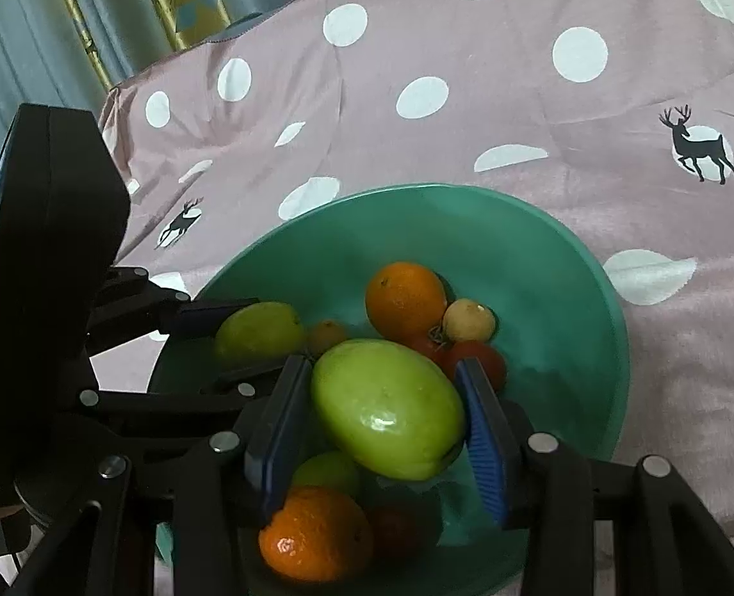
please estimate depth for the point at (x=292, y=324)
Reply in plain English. 18.1 centimeters from the camera.
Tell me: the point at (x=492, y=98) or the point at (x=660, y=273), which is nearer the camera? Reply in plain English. The point at (x=660, y=273), by the look of it.
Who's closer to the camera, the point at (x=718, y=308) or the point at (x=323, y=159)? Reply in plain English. Pretty sure it's the point at (x=718, y=308).
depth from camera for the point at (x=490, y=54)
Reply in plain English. 39.1 centimeters.
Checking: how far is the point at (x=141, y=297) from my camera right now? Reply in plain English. About 15.9 centimeters from the camera.
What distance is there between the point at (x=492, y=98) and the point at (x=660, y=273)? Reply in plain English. Close to 29.8 centimeters.
